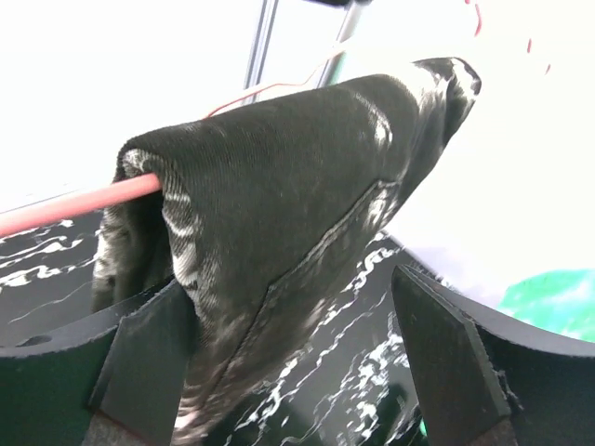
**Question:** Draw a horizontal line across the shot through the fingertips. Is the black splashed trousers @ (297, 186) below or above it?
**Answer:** above

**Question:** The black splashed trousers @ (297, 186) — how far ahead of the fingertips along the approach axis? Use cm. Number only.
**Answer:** 0.9

